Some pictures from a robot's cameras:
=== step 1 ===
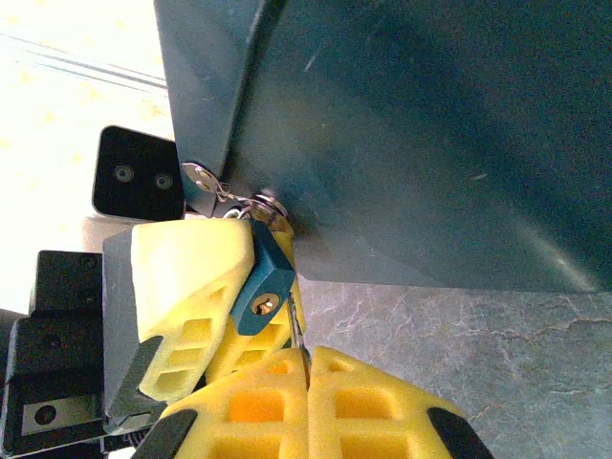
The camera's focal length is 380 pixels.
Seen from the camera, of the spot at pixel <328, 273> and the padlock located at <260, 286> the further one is the spot at pixel <328, 273>.
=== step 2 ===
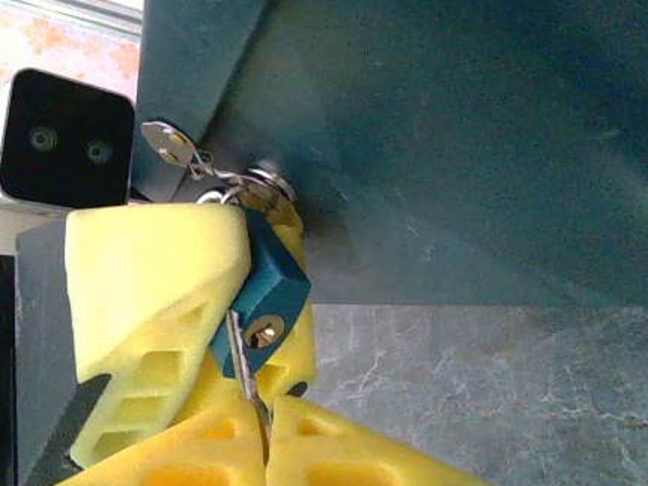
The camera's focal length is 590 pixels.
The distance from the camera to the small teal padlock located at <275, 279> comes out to 0.102 metres.
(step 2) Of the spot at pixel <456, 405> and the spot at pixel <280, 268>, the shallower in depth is the spot at pixel <280, 268>.
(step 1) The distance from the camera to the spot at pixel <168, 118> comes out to 0.820 metres.
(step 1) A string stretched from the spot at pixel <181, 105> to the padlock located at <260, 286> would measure 0.048 metres.
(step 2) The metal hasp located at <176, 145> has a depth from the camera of 0.113 metres.
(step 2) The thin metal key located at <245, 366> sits 0.105 metres from the camera.
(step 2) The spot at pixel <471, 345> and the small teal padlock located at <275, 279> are 0.127 metres apart.
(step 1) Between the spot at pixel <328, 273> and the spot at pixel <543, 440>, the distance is 0.091 metres.
